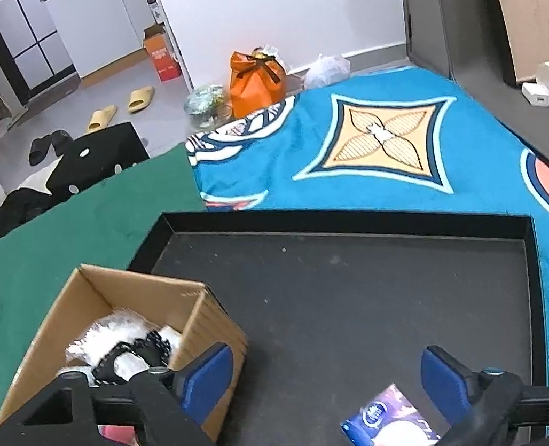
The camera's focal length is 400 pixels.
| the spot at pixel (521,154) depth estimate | 40.0 centimetres |
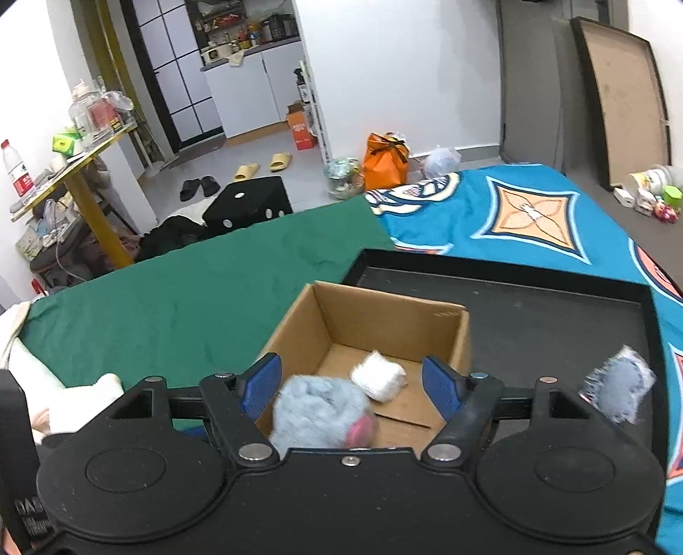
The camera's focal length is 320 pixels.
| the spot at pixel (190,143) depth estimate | 280.5 centimetres |
